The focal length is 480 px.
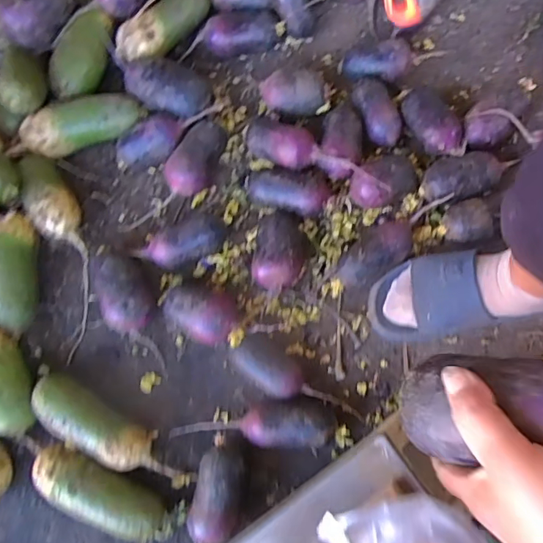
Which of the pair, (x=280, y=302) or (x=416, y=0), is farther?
(x=280, y=302)

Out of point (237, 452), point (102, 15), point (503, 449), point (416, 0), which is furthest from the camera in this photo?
point (102, 15)

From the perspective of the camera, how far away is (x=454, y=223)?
61.5 centimetres

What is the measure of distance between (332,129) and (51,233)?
405mm

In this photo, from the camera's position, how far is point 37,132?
0.689 meters

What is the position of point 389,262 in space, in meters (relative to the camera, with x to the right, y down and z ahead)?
(0.154, -0.011, 0.614)

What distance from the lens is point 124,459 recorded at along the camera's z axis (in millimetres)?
583

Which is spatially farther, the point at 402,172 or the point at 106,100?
the point at 106,100

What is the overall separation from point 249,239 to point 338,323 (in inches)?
6.75

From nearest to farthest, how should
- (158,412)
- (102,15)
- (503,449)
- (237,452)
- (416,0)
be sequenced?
(503,449) < (416,0) < (237,452) < (158,412) < (102,15)

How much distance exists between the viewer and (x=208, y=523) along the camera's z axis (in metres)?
0.547

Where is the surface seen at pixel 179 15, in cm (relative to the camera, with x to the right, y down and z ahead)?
(-13.5, -37.8, 72.8)

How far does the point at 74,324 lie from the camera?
2.237 feet

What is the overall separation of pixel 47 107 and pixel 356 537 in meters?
0.662

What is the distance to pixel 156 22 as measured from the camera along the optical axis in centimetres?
71.5

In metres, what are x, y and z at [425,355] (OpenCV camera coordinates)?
(0.205, 0.112, 0.619)

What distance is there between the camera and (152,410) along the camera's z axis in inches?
25.27

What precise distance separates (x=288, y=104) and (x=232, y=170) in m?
0.123

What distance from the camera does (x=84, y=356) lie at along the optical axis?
2.207ft

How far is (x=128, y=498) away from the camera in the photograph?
57.9 centimetres

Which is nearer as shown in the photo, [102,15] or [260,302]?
[260,302]

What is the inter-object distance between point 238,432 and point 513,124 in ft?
1.781

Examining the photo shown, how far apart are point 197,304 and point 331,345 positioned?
7.27 inches
